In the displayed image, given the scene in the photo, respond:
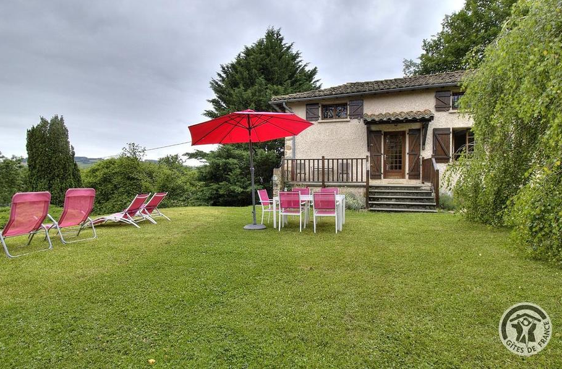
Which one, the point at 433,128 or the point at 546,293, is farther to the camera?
the point at 433,128

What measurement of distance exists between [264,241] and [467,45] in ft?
68.9

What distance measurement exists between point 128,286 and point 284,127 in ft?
14.9

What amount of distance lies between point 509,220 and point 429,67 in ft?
66.7

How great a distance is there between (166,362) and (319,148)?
11.3 metres

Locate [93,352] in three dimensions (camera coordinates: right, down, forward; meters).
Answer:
(-1.29, 1.15, 1.82)

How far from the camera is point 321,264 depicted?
11.6 ft

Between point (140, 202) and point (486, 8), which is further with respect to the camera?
point (486, 8)

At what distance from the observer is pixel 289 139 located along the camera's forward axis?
12793 mm

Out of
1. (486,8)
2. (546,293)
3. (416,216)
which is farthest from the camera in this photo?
(486,8)

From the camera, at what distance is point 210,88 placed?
63.2 feet

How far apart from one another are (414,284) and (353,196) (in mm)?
7133

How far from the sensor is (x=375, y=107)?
11847 mm

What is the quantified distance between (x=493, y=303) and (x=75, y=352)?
3.38 meters

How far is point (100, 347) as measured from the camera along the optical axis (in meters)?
1.87

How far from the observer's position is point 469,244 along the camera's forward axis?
175 inches

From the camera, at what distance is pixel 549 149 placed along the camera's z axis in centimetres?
283

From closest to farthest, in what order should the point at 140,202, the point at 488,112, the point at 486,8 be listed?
the point at 488,112
the point at 140,202
the point at 486,8

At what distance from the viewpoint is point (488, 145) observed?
450cm

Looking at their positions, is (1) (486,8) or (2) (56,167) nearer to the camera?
(2) (56,167)

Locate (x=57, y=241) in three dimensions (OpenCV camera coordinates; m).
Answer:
(-4.10, 1.05, 4.86)

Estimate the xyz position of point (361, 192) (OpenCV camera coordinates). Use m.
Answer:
(3.00, 0.29, 9.89)

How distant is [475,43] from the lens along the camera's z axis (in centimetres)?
1756
